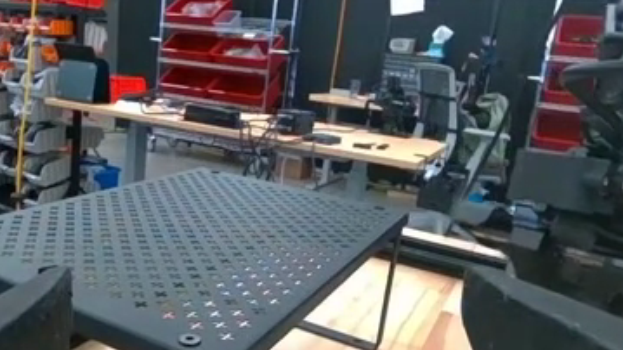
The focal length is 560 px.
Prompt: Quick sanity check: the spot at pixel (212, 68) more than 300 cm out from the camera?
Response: Yes.

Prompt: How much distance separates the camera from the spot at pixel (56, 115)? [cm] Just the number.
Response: 284.8

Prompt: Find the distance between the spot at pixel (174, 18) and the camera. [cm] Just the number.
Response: 460.3

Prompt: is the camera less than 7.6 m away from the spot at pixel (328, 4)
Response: Yes.

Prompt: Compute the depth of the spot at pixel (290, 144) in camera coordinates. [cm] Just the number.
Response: 217.7

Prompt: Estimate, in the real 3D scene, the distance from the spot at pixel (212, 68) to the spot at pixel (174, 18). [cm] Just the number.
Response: 52.5

